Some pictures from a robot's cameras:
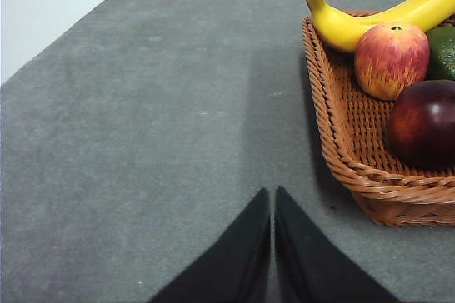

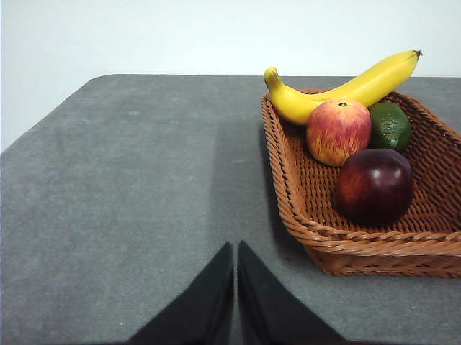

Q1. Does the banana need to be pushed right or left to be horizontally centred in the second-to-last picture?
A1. Left

